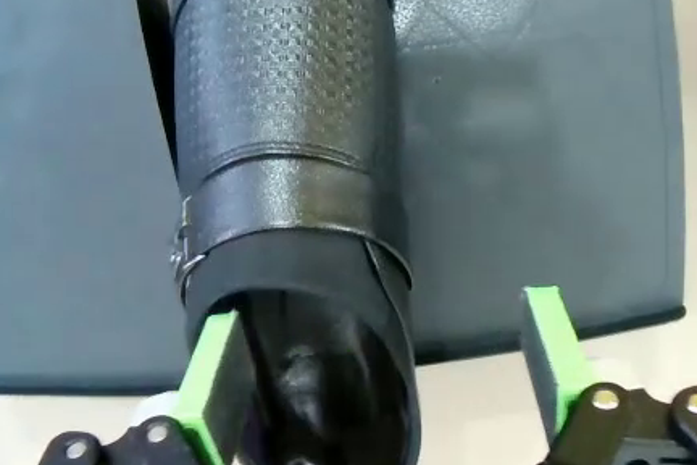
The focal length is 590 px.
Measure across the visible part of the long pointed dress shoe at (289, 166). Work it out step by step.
True size ≈ 7.1 cm
Opposite edges: (178, 174), (397, 160)
Size in the image = sqrt((397 - 178)^2 + (174 - 160)^2) = 219 px
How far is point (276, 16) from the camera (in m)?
0.182
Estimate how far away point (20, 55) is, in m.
0.238
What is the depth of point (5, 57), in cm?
23.8
